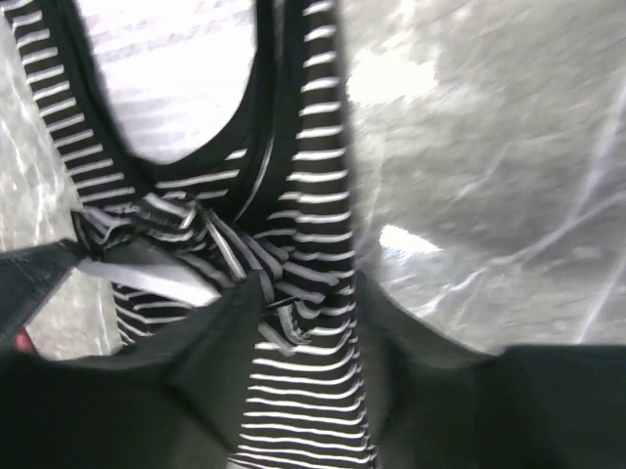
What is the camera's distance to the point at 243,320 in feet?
0.34

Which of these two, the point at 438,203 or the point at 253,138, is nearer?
the point at 438,203

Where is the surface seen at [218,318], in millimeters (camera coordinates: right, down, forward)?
(-26, 21, 96)

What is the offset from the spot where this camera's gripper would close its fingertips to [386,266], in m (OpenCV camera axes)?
(0.037, -0.002, 0.035)

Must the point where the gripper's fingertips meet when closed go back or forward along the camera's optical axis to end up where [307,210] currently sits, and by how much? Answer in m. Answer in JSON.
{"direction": "forward", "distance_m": 0.036}

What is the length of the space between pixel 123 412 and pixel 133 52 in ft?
0.68

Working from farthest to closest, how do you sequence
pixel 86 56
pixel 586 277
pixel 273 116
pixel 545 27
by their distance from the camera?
pixel 86 56 > pixel 273 116 > pixel 586 277 > pixel 545 27

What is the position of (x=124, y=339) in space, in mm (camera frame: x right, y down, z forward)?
(-142, 78, 277)

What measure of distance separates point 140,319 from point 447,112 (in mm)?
227

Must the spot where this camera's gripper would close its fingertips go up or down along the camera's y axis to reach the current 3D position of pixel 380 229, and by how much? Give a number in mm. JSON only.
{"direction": "up", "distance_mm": 20}

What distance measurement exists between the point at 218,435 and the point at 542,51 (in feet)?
0.50

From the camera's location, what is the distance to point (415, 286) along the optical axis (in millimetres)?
181

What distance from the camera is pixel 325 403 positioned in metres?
0.23

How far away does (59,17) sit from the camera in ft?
0.71

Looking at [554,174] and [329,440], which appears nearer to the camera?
[554,174]

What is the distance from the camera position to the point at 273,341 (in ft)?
0.68

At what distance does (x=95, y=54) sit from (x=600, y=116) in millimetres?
247

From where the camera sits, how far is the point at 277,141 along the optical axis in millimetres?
179

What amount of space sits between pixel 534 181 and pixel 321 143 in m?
0.09

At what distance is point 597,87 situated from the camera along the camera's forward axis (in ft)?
0.41

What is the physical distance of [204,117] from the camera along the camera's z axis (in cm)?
19.9

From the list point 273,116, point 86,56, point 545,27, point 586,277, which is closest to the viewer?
point 545,27

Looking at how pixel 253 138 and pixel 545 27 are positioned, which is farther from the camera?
pixel 253 138

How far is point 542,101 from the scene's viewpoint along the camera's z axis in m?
0.13

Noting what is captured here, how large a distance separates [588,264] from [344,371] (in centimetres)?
12.7

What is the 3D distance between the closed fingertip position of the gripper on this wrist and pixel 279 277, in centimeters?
4.6

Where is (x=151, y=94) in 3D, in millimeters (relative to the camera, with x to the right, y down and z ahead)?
(-93, -76, 208)
